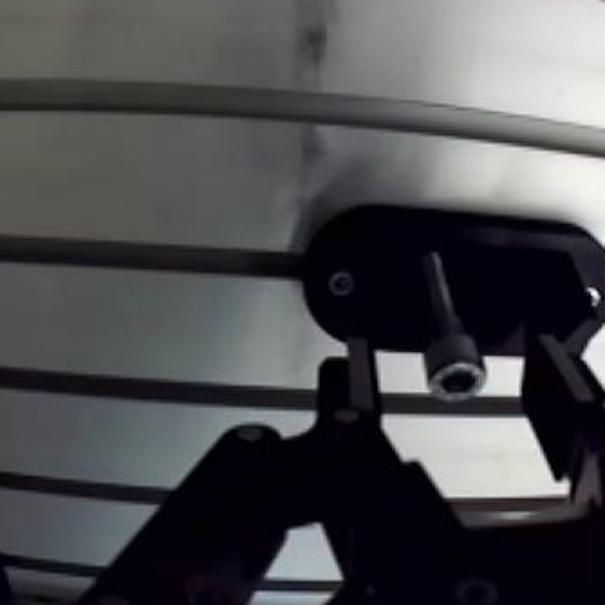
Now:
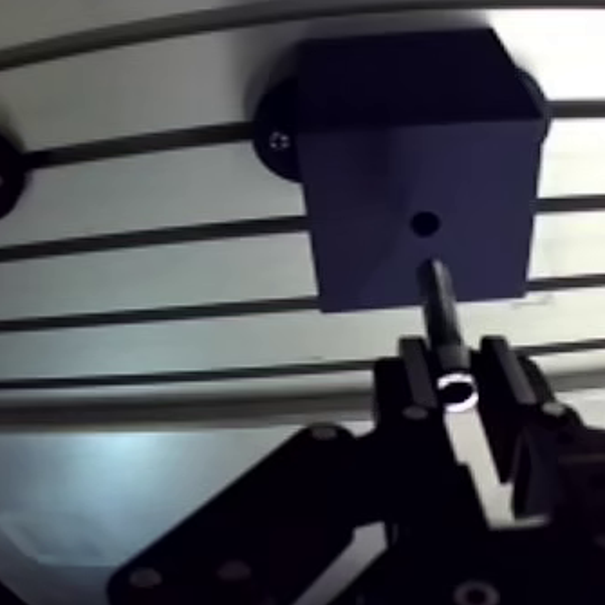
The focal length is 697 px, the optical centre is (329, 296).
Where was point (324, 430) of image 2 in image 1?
on the gripper
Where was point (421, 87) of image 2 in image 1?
out of view
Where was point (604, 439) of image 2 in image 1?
on the gripper
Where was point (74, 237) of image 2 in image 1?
hidden
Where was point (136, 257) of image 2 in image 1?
out of view
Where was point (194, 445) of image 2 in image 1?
out of view
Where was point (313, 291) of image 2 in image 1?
out of view
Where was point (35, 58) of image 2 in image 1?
out of view
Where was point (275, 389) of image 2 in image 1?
out of view
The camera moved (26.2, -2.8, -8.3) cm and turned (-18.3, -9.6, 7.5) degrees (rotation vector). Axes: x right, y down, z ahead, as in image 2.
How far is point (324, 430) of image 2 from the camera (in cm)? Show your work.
In image 1: it moves with the camera, so can't triangulate
Depth by eye ≈ 13.1 cm
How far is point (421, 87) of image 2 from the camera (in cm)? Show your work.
In image 1: out of view, so can't triangulate
Depth by eye ≈ 21.3 cm
